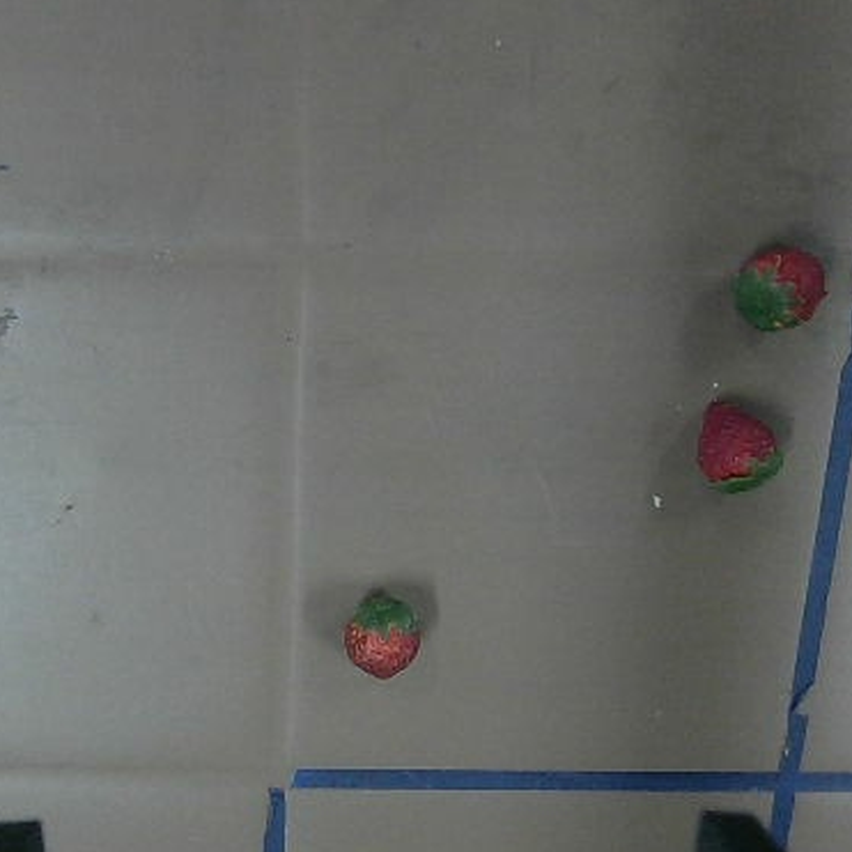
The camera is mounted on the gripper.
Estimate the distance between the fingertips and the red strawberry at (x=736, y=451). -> roughly 12.7 in
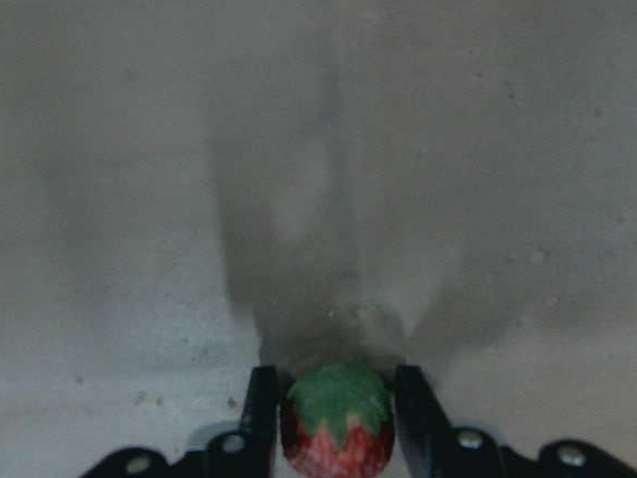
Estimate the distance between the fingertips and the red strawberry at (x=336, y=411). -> roughly 1.2 in
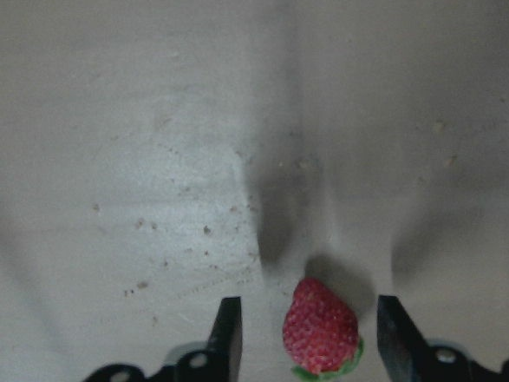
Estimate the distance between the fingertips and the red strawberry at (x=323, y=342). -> roughly 0.6 in
